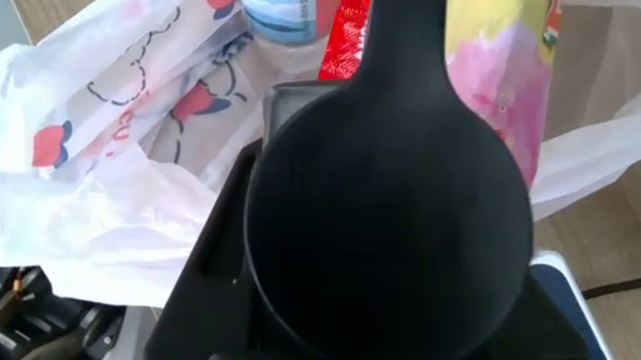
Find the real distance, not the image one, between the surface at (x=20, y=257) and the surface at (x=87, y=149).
around 10 cm
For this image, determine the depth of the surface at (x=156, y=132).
around 25 cm
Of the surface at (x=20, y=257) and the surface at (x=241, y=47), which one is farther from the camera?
the surface at (x=241, y=47)
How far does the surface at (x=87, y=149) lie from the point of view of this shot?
around 24 cm
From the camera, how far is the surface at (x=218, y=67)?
around 26 cm
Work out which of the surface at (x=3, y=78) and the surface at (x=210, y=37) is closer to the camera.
the surface at (x=3, y=78)
